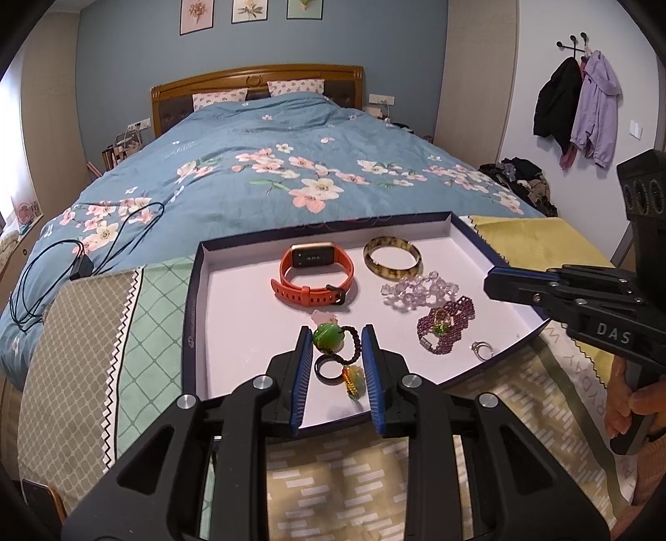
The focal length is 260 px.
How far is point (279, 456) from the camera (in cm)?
12.3
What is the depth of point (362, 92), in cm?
188.9
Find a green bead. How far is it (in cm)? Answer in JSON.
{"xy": [327, 338], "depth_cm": 11.9}
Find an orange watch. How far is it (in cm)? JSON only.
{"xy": [320, 254], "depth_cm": 24.2}
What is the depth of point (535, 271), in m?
0.131
